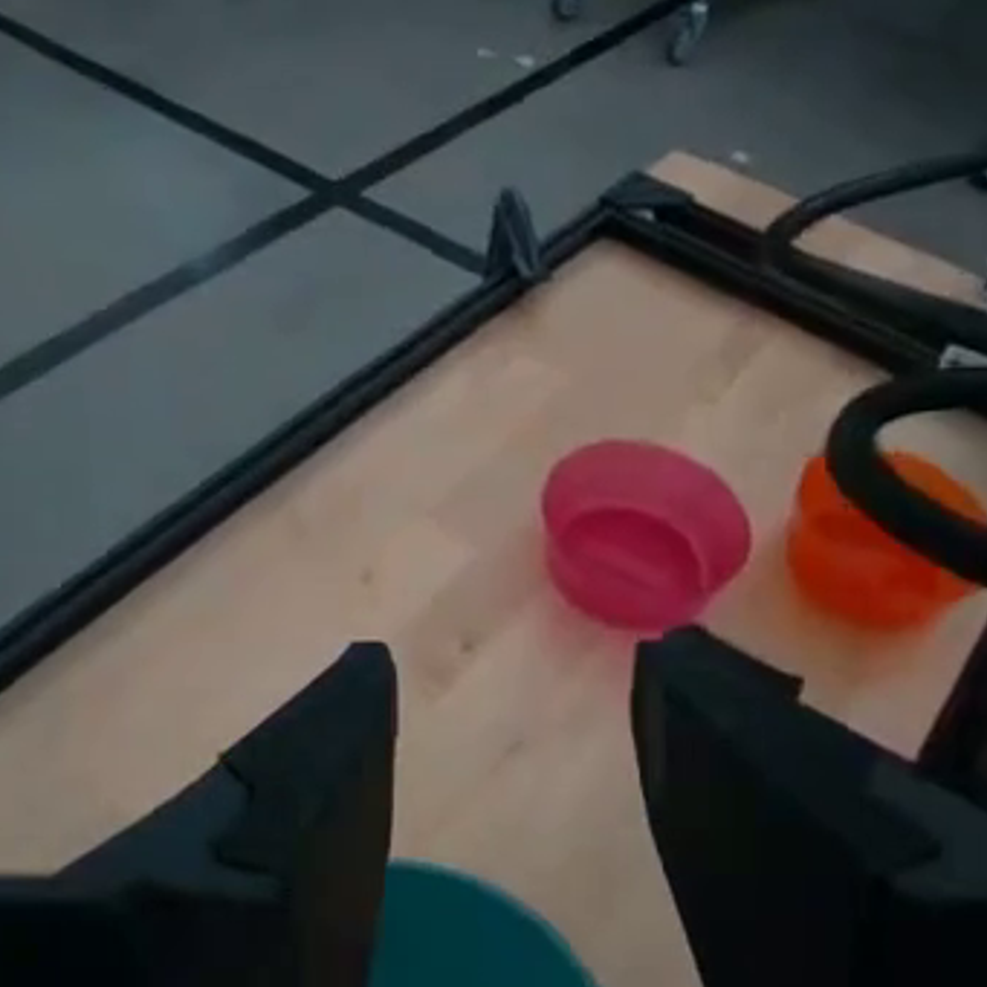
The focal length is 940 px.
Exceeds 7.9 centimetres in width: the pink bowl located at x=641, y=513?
Yep
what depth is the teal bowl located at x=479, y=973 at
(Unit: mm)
311 millimetres
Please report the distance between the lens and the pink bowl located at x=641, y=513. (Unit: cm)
57.5 centimetres
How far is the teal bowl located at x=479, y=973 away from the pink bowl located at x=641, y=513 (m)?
0.326 metres
